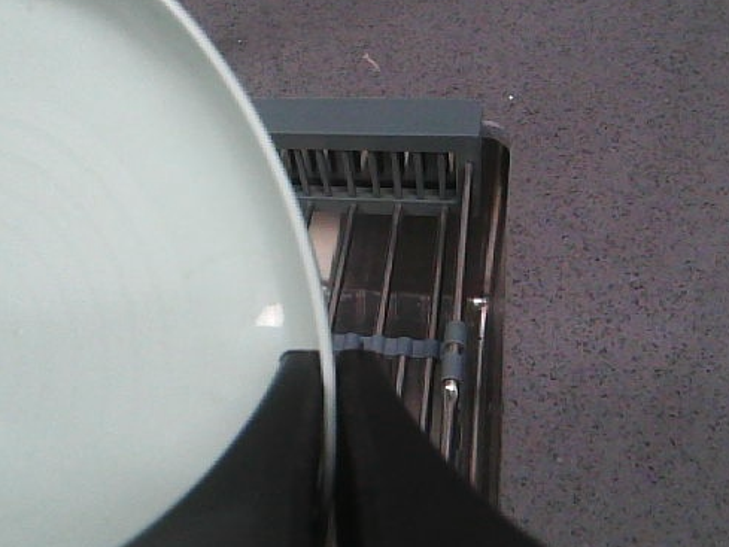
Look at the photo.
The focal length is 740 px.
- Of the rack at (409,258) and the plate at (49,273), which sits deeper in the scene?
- the rack
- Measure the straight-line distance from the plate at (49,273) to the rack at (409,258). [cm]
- I get 32.8 centimetres.
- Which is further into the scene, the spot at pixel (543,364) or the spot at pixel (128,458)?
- The spot at pixel (543,364), it's more distant.
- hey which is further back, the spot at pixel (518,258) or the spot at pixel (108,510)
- The farther one is the spot at pixel (518,258).
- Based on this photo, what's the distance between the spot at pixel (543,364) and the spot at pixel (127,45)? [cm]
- I get 28.5 centimetres.
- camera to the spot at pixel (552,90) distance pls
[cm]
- The depth is 50.5 centimetres.
